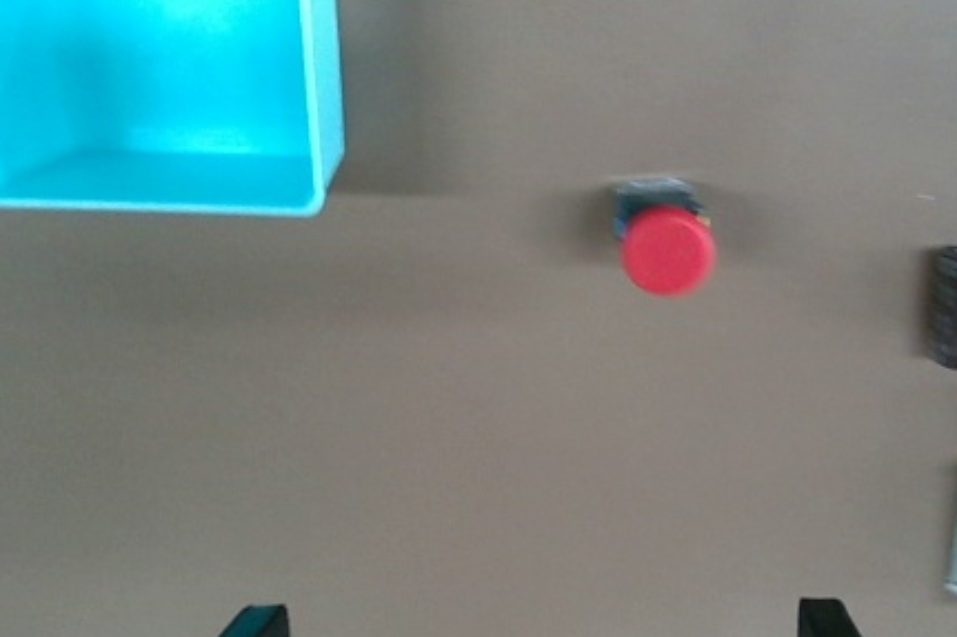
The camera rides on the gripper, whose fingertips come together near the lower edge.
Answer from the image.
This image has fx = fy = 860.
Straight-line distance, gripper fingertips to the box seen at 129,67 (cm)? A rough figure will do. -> The box seen at 129,67 is 35cm away.
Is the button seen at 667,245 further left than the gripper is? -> no
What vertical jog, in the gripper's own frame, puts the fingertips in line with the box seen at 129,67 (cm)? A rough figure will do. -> Move the gripper 15cm up.
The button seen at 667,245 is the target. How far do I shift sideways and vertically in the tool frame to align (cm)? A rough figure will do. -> Move 4cm right and 7cm up.
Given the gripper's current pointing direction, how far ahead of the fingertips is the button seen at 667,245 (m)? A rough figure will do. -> Approx. 0.20m.
